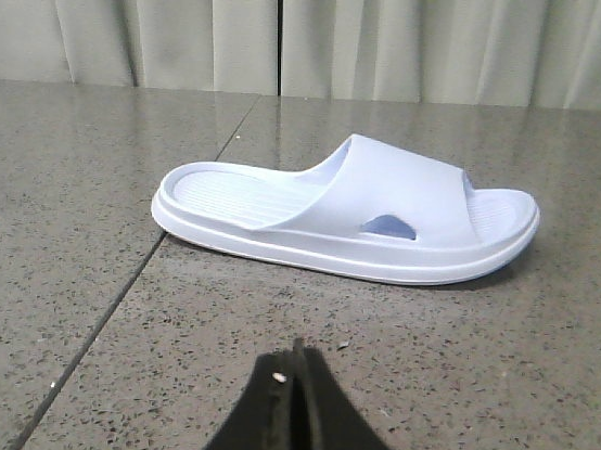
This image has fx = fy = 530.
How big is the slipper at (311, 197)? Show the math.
Actual size ≈ 23.0 cm
Edges: (171, 171), (530, 239)
Size in pixels = √((530 − 171)² + (239 − 171)²) = 365 px
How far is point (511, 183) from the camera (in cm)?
45.2
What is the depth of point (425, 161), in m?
0.343
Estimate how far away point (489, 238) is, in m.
0.305
